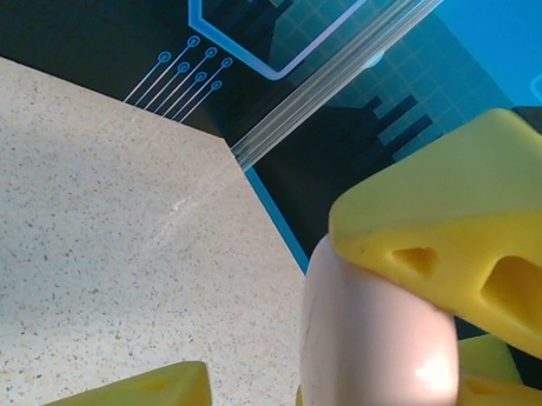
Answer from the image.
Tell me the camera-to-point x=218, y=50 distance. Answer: 25.5 inches
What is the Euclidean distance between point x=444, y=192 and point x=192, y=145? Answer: 26.6 inches
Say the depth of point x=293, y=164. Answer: 33.1 inches
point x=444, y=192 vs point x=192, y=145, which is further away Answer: point x=192, y=145
